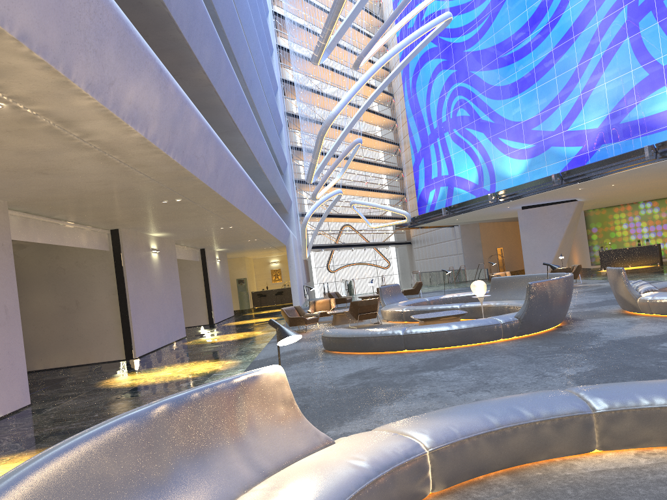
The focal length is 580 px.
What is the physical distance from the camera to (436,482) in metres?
3.78

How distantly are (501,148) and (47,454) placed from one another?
31.5m

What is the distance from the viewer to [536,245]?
32.6m

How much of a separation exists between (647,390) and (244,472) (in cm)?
300

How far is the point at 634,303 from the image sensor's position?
1152cm

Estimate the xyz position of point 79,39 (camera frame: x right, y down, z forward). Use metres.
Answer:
(-2.12, -1.92, 4.80)

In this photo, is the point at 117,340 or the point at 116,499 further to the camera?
the point at 117,340

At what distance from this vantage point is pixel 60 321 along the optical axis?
15.1 meters

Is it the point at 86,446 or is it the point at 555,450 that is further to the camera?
the point at 555,450

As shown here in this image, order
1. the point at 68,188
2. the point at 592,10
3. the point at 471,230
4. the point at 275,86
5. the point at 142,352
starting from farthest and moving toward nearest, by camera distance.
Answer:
1. the point at 471,230
2. the point at 275,86
3. the point at 592,10
4. the point at 142,352
5. the point at 68,188

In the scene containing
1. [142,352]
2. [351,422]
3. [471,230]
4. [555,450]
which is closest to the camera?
[555,450]

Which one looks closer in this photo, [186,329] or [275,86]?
[186,329]

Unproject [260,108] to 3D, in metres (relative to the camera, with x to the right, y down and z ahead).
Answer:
(-3.03, -6.72, 24.05)

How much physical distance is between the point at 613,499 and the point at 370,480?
1.49 metres

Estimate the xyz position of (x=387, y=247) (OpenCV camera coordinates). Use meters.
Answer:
(5.65, -2.29, 60.00)

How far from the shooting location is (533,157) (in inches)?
1132

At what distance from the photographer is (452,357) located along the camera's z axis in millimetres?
9240

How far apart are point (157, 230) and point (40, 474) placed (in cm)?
1535

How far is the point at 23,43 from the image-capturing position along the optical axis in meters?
4.12

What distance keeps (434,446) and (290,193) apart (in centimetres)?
3547

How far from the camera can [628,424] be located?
414 cm

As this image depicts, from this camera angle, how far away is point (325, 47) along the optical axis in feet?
59.5

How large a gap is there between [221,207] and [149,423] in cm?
1105
